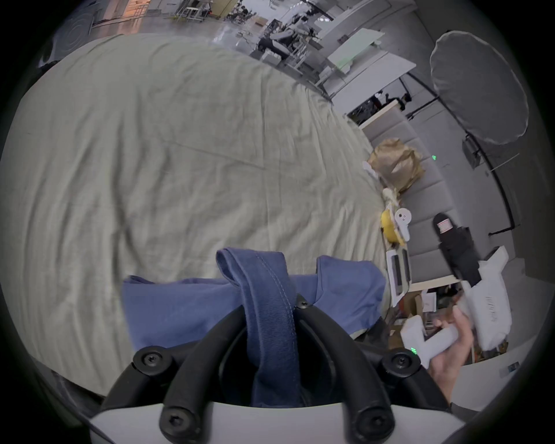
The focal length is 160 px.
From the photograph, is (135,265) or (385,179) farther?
(385,179)

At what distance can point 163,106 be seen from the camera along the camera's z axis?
8.08 inches

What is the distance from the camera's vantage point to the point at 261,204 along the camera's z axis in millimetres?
263

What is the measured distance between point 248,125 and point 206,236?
25.7 centimetres

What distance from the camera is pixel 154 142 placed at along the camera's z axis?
0.602ft

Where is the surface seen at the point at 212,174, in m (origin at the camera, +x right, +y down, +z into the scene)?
(-0.098, -0.073, 0.228)

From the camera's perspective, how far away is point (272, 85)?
0.472 m

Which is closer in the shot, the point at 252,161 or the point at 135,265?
the point at 135,265

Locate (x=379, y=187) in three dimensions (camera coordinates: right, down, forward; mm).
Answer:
(492, -169, 685)

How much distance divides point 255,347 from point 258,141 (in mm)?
336

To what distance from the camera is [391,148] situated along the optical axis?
644 millimetres

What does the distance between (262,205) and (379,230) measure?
1.590 ft

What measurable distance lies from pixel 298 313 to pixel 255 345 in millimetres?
30

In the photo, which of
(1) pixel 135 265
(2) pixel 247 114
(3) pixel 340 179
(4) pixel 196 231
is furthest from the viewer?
(3) pixel 340 179

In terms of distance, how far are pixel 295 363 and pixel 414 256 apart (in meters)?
0.954

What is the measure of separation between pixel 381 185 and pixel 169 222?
0.862 m

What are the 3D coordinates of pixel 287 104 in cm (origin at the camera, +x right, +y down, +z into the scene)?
(3.5, -40.4, 46.7)

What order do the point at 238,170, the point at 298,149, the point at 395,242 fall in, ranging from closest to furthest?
the point at 238,170
the point at 298,149
the point at 395,242

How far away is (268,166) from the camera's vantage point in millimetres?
304

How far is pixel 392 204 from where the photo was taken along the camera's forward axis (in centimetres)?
57.2

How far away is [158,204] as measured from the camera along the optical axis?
17.0 cm

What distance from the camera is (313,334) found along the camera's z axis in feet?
0.211

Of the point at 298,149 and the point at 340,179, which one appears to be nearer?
the point at 298,149
